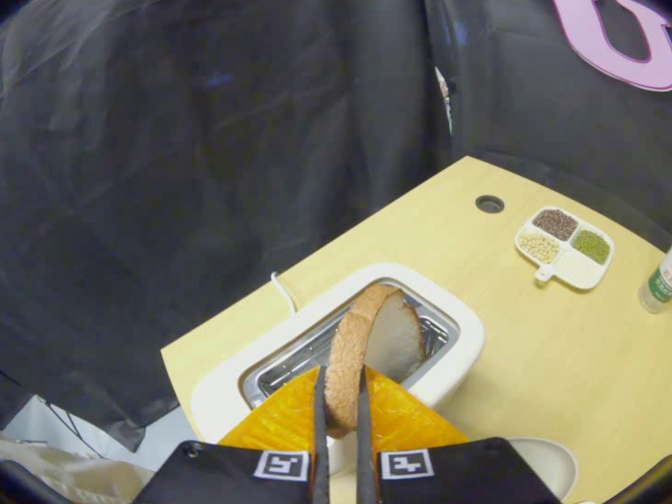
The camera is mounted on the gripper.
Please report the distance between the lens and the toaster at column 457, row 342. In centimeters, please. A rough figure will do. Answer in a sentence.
The range from the camera to the toaster at column 457, row 342 is 16 cm.
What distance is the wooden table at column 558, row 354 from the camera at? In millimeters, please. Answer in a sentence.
Measured from the camera, the wooden table at column 558, row 354 is 261 mm away.
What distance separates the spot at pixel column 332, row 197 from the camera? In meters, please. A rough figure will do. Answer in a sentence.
Looking through the camera, the spot at pixel column 332, row 197 is about 0.69 m away.
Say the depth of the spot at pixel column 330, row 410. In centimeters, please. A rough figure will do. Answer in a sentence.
The distance between the lens and the spot at pixel column 330, row 410 is 10 cm.
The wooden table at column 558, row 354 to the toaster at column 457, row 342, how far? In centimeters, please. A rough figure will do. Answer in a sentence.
Between the wooden table at column 558, row 354 and the toaster at column 457, row 342, the distance is 23 cm.
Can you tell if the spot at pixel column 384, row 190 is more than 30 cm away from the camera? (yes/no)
yes
